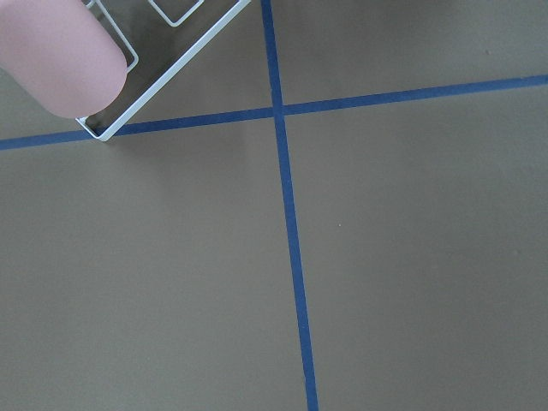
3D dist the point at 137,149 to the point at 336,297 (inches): 9.3
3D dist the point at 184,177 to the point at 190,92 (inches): 3.3
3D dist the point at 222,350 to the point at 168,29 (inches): 12.2
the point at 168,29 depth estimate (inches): 15.1
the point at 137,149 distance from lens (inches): 15.0
